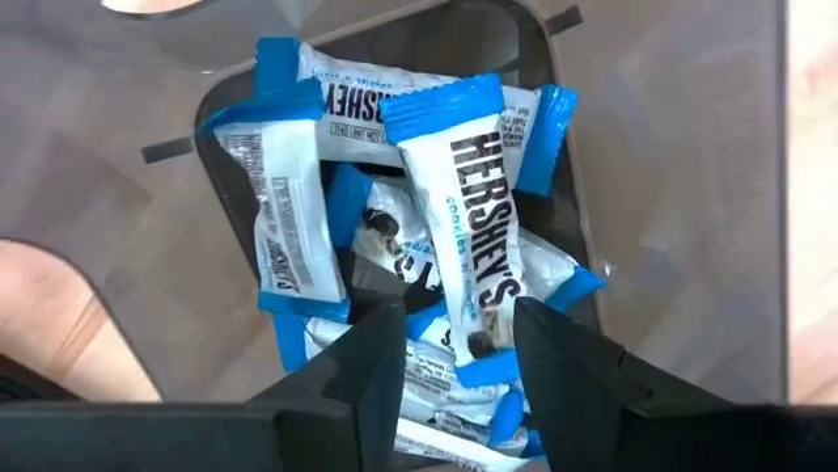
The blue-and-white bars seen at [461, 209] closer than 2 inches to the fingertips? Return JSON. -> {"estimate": true}
